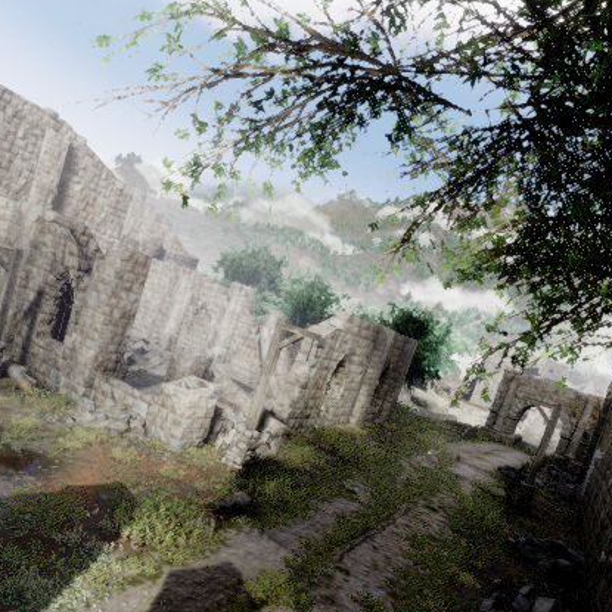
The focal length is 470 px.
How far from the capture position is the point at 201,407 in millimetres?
14177

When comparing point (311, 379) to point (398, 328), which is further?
point (398, 328)

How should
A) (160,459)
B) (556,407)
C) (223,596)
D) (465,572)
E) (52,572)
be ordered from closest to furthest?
(52,572), (223,596), (465,572), (160,459), (556,407)

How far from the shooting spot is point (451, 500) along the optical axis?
17573mm

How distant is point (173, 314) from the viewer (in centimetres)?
3329

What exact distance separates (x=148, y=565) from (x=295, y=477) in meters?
7.84

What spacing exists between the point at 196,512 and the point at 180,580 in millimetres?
2940

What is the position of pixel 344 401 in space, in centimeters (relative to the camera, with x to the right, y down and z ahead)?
(197, 519, 2471)

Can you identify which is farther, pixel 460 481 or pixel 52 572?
pixel 460 481

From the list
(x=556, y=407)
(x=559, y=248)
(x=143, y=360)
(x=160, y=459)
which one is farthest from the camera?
(x=143, y=360)

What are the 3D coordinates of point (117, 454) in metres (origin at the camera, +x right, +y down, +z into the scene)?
(-4.95, 3.91, 11.65)

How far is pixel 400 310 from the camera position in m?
37.9

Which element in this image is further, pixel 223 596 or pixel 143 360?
pixel 143 360

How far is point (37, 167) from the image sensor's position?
28.1m

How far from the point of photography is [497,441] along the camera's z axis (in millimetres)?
39997

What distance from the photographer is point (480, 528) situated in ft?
50.9

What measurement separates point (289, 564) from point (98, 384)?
401 inches

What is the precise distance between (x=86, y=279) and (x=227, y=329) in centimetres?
1365

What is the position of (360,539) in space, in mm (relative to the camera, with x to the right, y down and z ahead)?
(1397, 6054, 11644)

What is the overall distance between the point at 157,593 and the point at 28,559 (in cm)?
217

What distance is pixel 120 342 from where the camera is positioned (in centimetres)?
1680

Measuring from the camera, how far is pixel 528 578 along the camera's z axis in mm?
12814

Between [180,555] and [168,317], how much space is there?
88.1ft
